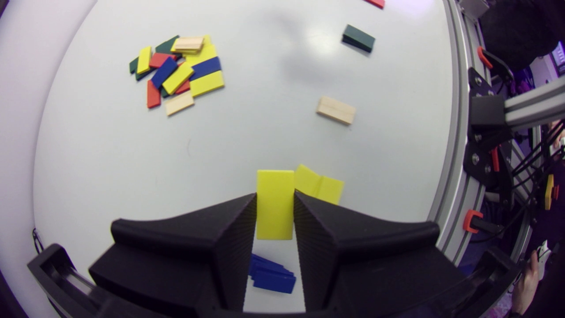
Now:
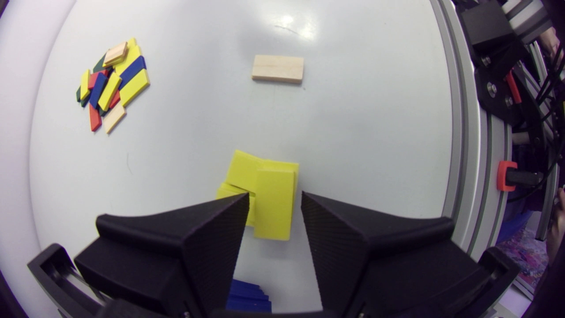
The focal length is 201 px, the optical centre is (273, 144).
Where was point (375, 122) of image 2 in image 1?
[389, 163]
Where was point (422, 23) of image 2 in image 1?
[441, 94]
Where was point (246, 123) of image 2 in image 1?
[305, 144]
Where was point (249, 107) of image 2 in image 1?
[309, 132]
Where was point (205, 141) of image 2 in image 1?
[271, 149]
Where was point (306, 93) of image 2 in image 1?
[351, 133]
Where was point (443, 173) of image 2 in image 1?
[426, 208]
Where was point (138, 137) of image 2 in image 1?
[205, 129]
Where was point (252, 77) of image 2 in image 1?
[317, 112]
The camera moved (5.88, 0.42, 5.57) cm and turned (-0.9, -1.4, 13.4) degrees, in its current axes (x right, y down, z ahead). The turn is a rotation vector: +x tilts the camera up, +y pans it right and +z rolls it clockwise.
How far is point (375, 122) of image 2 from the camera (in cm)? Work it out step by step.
Match in image 1: (389, 163)
Lens distortion: too large to triangulate
Estimated depth ≈ 14.5 cm
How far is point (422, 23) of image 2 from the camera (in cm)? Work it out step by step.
Match in image 1: (441, 94)
Lens distortion: too large to triangulate
Estimated depth ≈ 14.3 cm
